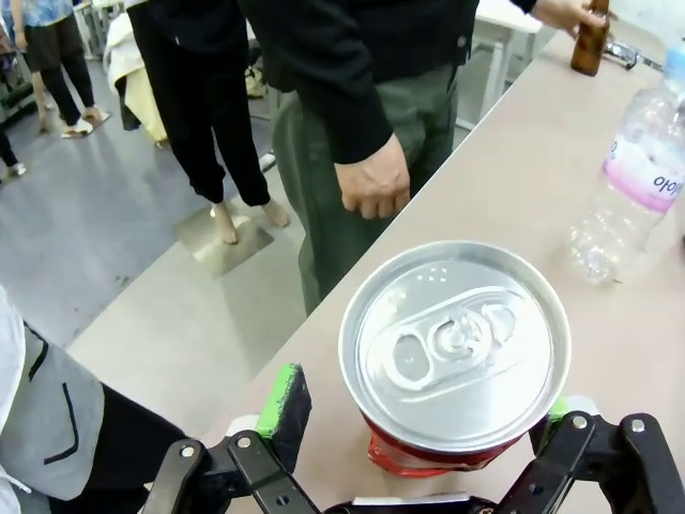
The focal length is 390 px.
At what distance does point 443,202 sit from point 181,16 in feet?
2.81

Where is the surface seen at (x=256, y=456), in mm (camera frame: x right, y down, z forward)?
(-22, 48, 86)

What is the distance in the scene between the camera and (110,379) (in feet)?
3.63

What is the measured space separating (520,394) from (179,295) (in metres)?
1.41

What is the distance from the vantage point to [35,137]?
242.7 cm

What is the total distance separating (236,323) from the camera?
4.078 feet

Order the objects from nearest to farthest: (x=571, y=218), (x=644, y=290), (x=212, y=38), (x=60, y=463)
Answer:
(x=644, y=290) → (x=571, y=218) → (x=60, y=463) → (x=212, y=38)

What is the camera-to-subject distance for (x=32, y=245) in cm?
156.1

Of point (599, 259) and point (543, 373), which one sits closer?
point (543, 373)

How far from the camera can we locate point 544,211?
0.957 feet

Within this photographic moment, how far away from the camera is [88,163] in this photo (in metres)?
2.02

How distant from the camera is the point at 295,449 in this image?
11.1cm

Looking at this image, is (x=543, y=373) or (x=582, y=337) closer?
(x=543, y=373)

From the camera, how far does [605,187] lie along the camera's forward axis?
0.20 metres

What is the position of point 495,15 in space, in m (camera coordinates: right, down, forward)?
(0.388, -0.632, 0.797)

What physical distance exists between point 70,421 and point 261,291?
0.97 m

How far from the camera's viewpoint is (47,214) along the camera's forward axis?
1.72m

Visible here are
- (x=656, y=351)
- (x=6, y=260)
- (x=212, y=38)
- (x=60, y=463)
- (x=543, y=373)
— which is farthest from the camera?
(x=6, y=260)

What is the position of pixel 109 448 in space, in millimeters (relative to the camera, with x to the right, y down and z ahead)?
(-338, 268, 445)

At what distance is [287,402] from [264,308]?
3.936 ft

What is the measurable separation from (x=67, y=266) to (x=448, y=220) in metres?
1.77

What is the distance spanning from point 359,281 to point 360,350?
16.1 centimetres
